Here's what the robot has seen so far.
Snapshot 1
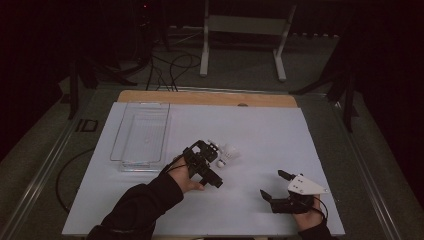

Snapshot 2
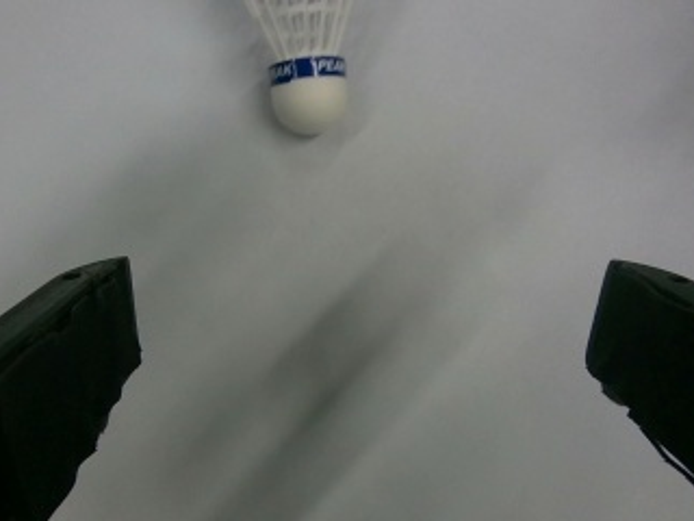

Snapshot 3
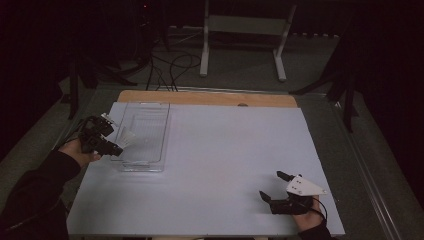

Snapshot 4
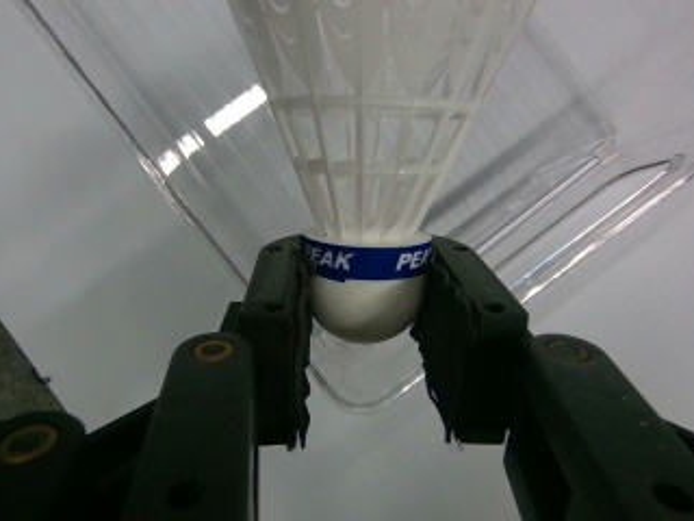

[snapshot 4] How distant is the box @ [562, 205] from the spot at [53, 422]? 0.198 meters.
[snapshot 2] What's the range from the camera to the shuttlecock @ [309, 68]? 0.146 meters.
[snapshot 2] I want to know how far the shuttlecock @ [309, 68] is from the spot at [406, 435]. 0.128 meters.
